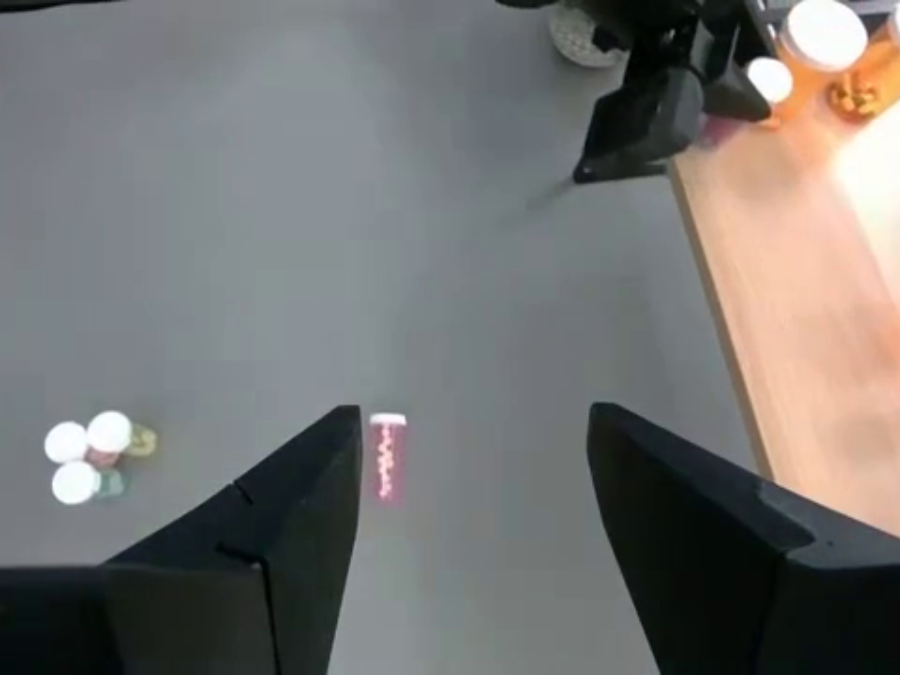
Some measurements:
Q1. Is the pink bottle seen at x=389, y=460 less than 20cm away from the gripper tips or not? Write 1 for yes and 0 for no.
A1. 0

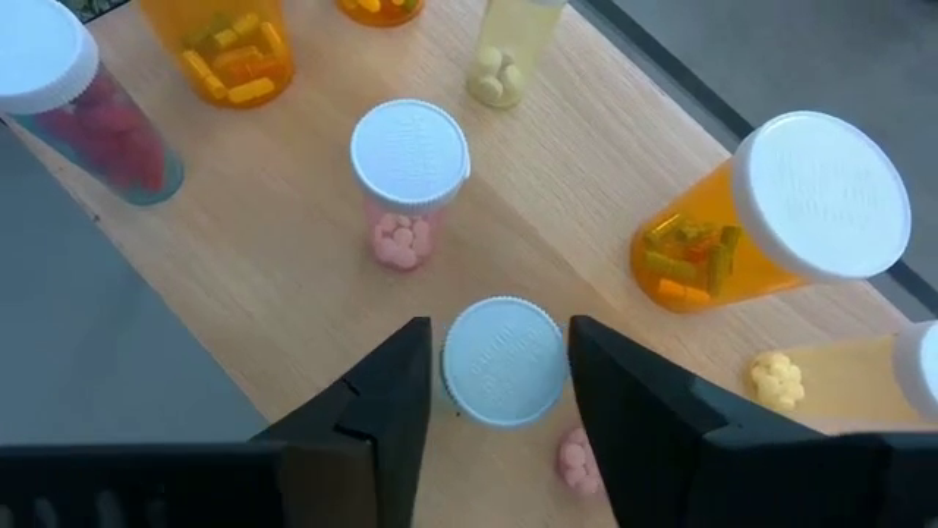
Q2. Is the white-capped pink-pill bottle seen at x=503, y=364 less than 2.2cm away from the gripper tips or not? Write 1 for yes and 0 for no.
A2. 1

